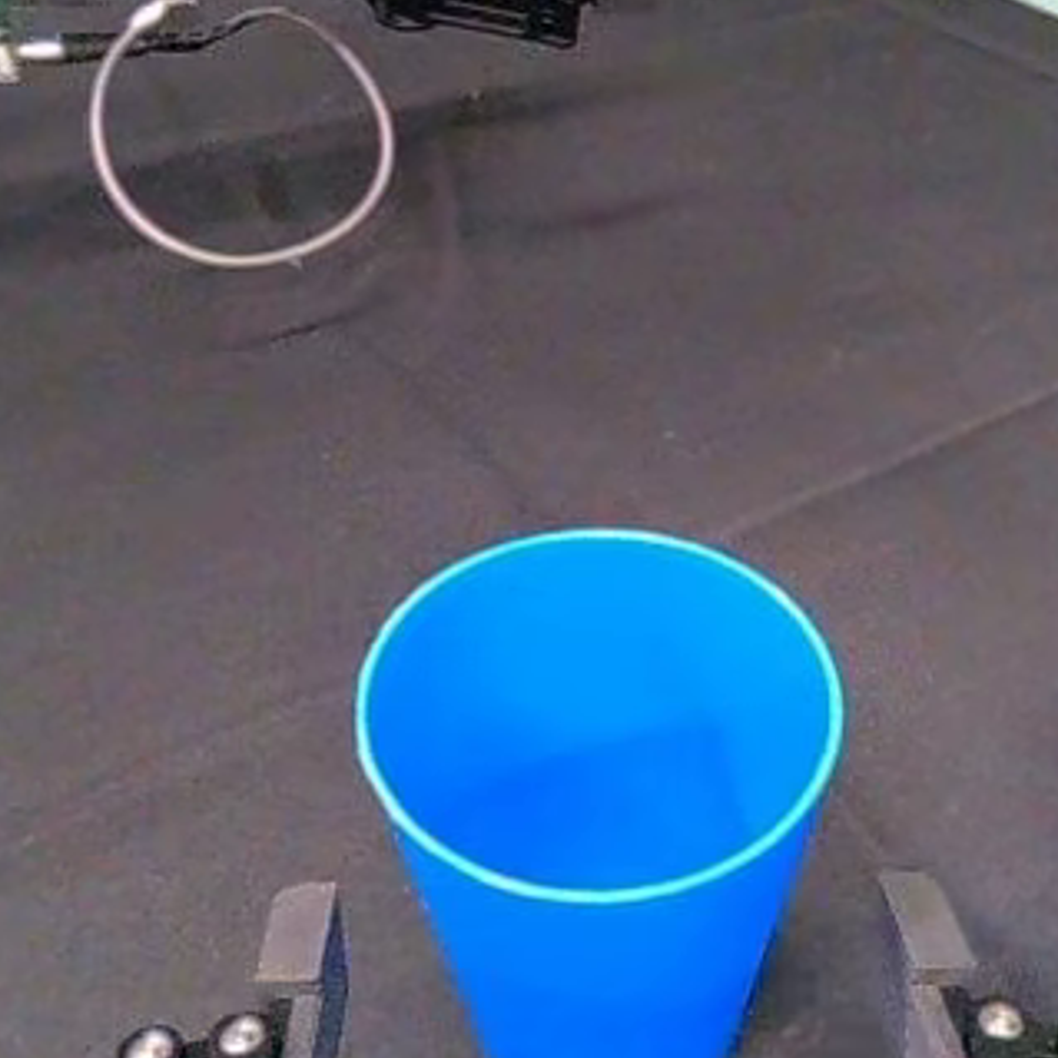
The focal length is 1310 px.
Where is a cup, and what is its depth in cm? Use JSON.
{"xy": [595, 714], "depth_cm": 21.5}
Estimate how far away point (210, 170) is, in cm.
48.4
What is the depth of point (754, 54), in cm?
54.3
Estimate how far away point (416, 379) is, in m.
0.376
